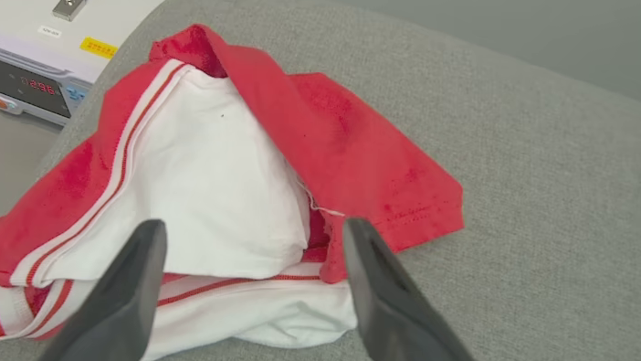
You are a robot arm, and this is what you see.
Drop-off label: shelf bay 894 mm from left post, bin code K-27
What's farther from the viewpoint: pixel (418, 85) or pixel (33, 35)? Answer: Pixel (33, 35).
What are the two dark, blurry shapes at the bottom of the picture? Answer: The gripper's fingers
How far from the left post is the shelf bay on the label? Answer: 894 mm
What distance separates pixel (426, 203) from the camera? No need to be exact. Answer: 26 centimetres.
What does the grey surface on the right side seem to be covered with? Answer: Woven grey fabric
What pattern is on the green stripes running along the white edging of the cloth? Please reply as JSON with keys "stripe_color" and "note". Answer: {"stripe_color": "red", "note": "The stripes on the white edging are red, not green, and they look plain."}
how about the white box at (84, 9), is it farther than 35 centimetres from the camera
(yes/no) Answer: Yes.
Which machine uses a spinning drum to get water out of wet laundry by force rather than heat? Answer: A spin dryer
